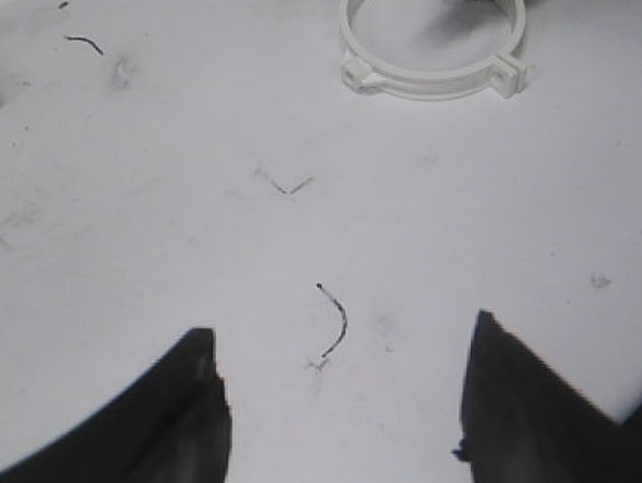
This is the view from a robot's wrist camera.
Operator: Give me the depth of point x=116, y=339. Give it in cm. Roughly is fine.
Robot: 39 centimeters.
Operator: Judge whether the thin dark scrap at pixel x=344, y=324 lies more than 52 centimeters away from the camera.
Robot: No.
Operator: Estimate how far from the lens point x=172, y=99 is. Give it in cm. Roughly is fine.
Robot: 47 centimeters.
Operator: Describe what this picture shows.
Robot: Two dark gripper fingers reach over a scuffed white surface with thin dark marks on it and a white plastic ring with small lugs near the top edge.
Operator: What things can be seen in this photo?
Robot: White ring, dark gripper fingers, marked white surface
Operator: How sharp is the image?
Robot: It is somewhat soft and grainy, and the dark shapes at the bottom are blurry.
